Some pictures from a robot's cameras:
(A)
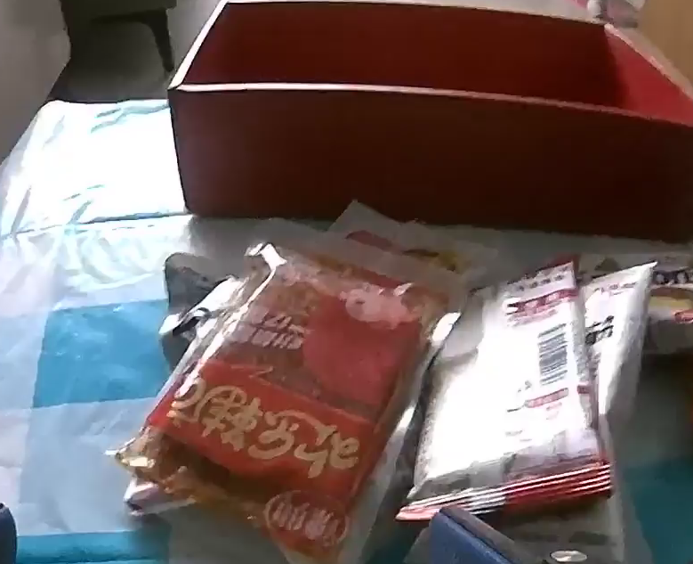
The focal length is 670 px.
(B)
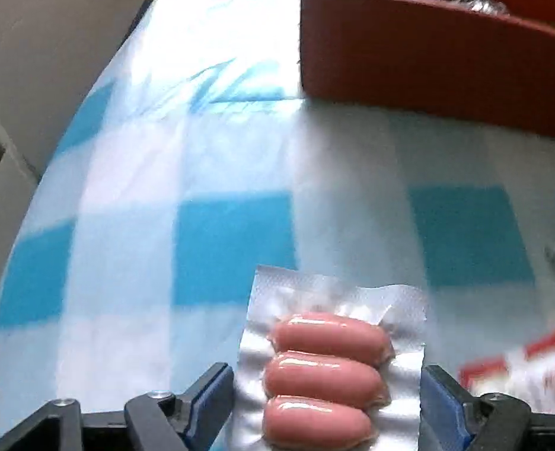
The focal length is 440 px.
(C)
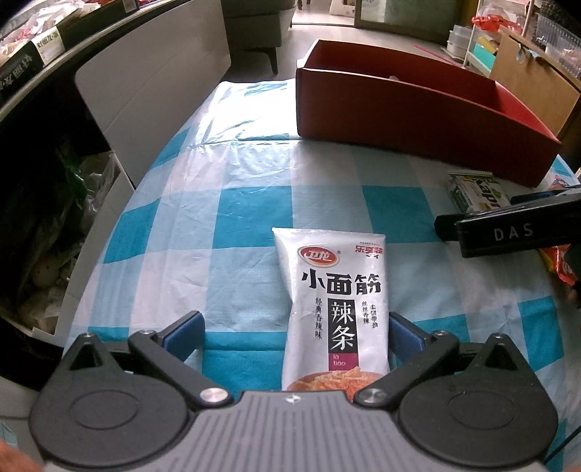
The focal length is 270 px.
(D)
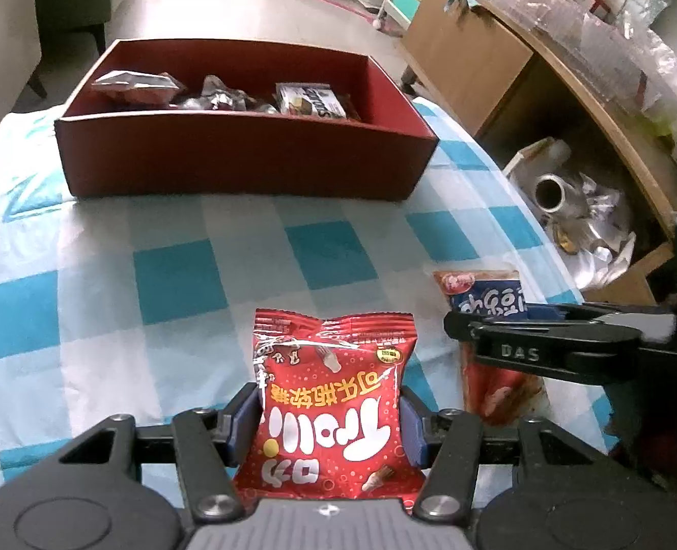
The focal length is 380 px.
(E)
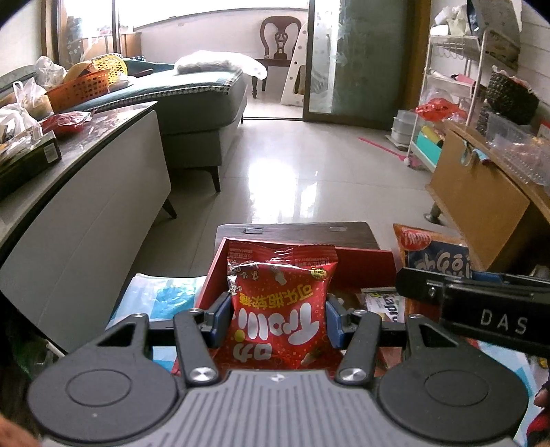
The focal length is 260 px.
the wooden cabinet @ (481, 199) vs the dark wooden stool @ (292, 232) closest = The dark wooden stool
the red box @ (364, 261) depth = 30.3 centimeters
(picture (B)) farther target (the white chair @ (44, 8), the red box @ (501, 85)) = The white chair
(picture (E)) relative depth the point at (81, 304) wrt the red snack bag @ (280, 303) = 20.2 centimeters
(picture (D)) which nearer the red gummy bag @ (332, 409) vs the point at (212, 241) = The red gummy bag @ (332, 409)
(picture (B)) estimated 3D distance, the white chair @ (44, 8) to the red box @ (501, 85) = 40.4 centimeters
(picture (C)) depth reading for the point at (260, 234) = 18.2 centimeters
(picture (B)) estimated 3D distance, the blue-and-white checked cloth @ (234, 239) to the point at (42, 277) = 10.4 centimeters
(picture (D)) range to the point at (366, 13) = 132.9 centimeters
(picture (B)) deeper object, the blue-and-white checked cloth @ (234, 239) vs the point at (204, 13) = The point at (204, 13)
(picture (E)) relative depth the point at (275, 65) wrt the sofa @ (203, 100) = 141.0 centimeters
